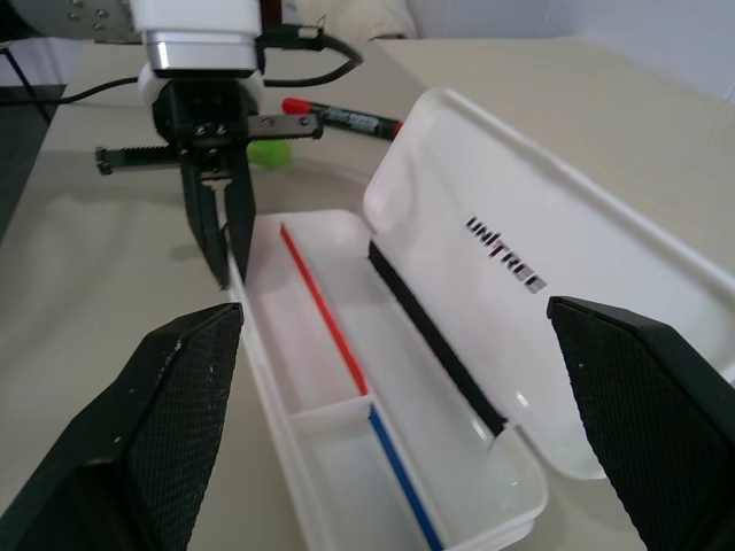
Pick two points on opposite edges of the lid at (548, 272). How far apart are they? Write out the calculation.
Physical size ~ 8.9 cm
Opposite edges: (475, 379), (604, 192)
Size in the image = sqrt((604 - 475)**2 + (379 - 192)**2) = 227 px
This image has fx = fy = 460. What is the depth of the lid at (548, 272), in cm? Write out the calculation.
Distance from the camera = focal length * physical size / size in the image = 460 * 8.9 / 227 = 18.0 cm
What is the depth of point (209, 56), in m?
0.181
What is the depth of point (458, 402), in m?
0.210
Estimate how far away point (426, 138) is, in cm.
23.7
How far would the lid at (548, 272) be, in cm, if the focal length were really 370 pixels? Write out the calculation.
Distance from the camera = focal length * physical size / size in the image = 370 * 8.9 / 227 = 14.5 cm
